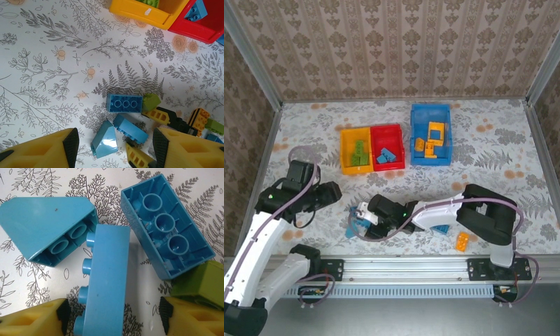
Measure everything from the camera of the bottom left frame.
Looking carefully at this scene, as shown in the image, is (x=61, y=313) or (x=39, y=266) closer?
(x=61, y=313)

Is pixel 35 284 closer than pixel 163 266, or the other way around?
pixel 163 266

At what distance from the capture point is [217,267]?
0.229 feet

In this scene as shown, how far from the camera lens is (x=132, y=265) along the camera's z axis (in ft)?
0.335

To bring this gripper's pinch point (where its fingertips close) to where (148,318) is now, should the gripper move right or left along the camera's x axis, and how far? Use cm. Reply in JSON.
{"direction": "right", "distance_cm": 2.4}

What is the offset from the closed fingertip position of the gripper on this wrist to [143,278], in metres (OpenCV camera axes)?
(0.021, -0.016, 0.007)

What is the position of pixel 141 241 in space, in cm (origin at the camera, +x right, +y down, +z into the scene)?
(2.1, -0.7, 9.8)

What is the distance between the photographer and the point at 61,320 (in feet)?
0.244

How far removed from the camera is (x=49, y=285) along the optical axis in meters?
0.100

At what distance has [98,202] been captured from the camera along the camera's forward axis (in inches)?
4.48

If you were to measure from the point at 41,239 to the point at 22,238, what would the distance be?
0.011 metres

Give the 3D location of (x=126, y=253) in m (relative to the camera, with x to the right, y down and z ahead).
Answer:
(0.007, 0.001, 0.072)

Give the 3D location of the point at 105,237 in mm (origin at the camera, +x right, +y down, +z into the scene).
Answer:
(-4, -8, 74)

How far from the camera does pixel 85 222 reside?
96mm

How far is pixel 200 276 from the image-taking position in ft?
0.233

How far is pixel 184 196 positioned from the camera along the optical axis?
0.114m

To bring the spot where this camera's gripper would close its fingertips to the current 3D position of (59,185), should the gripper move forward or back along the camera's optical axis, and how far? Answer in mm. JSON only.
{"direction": "forward", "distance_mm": 24}

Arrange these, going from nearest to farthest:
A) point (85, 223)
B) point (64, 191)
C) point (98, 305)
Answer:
point (98, 305), point (85, 223), point (64, 191)

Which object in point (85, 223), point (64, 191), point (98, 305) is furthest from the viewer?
point (64, 191)

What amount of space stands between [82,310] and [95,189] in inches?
3.82

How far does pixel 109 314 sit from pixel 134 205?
79 mm

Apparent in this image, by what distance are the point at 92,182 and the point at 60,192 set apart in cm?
2.9

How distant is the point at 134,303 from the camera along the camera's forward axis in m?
0.096

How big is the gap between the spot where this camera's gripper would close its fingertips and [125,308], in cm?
0.9

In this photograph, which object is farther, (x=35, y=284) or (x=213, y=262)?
(x=35, y=284)

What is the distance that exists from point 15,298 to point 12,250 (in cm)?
3.6

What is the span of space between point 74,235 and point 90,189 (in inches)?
1.94
